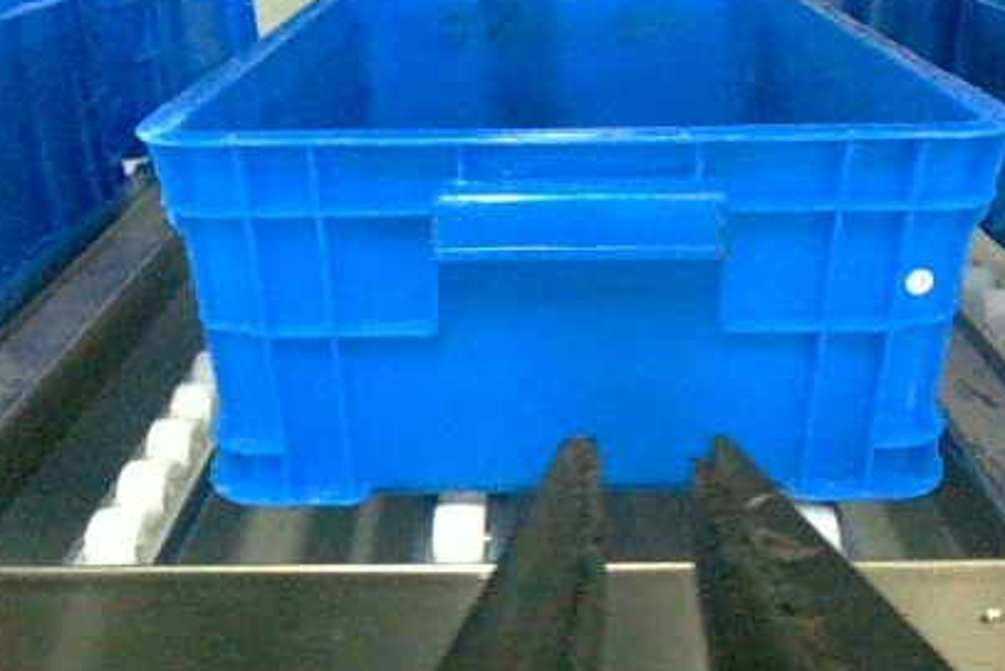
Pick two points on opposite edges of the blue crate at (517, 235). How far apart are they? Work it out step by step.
Physical size ~ 28.9 cm
Endpoints: (185, 238), (972, 231)
Size in pixels = sqrt((972 - 185)**2 + (238 - 231)**2) = 787 px
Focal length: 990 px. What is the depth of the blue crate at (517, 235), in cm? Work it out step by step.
Depth = focal length * physical size / size in pixels = 990 * 28.9 / 787 = 36.4 cm
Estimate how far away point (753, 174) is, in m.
0.344
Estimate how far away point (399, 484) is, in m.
0.412
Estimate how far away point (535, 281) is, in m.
0.365
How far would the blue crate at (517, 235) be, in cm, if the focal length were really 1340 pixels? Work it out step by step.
Depth = focal length * physical size / size in pixels = 1340 * 28.9 / 787 = 49.2 cm
